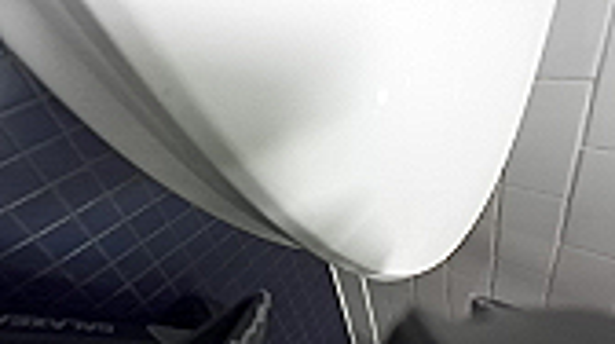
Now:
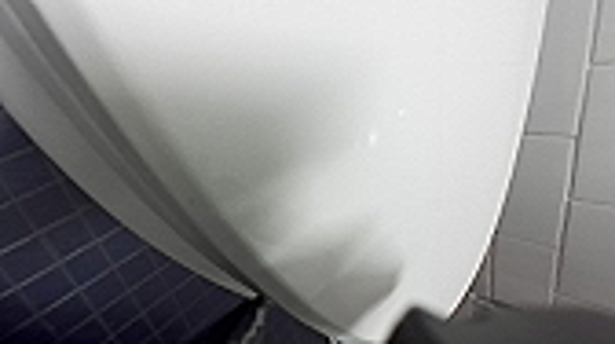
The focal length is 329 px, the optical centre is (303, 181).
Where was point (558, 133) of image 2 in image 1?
[574, 78]
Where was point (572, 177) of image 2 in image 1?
[587, 123]
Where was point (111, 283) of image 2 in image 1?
[124, 235]
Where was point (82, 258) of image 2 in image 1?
[94, 210]
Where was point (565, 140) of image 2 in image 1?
[582, 83]
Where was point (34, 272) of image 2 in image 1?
[50, 223]
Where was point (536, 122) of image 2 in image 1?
[550, 67]
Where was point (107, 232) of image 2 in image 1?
[119, 184]
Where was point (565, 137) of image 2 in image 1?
[582, 79]
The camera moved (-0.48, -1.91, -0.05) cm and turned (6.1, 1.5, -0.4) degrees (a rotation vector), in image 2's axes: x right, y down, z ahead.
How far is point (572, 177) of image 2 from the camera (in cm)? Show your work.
Same point in image 1: (587, 123)
Lens distortion: small
With the camera's turn undone = (587, 123) rotated by (-6.1, -1.5, 0.4) degrees = (569, 161)
Shift in y = 161 − 177 = -16 px
Pixels from centre = 161 − 181 = -20 px
Depth = (focal length × move down − pixels from centre × move ahead) / shift = (329 × (-1.91) − (-20) × (-0.05)) / (-16) = (-628.39 − 1) / (-16) = -629.39 / (-16) = 39.3 cm
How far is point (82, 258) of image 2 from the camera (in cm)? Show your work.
Same point in image 1: (94, 210)
Lens distortion: small
With the camera's turn undone = (94, 210) rotated by (-6.1, -1.5, 0.4) degrees = (78, 245)
Shift in y = 245 − 258 = -13 px
Pixels from centre = 245 − 181 = 64 px
Depth = (focal length × move down − pixels from centre × move ahead) / shift = (329 × (-1.91) − 64 × (-0.05)) / (-13) = (-628.39 − (-3.2)) / (-13) = -625.19 / (-13) = 48.1 cm
